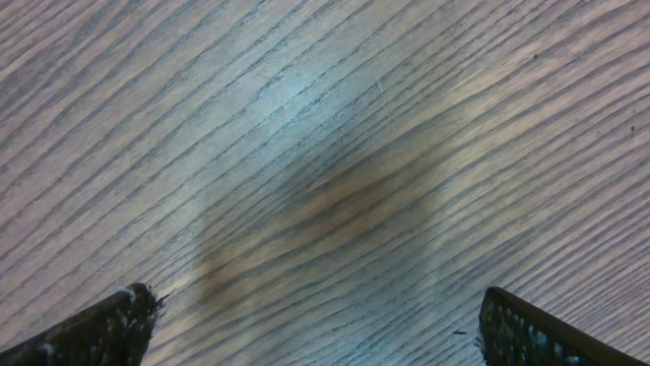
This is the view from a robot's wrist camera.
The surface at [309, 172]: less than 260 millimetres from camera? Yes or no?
Yes

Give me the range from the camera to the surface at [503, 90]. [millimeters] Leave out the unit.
147

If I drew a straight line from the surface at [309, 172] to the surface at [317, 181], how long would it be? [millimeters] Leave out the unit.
6

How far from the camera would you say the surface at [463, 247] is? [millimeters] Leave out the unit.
151

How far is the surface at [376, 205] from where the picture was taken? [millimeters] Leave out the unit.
151

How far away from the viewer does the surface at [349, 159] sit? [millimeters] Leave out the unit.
149

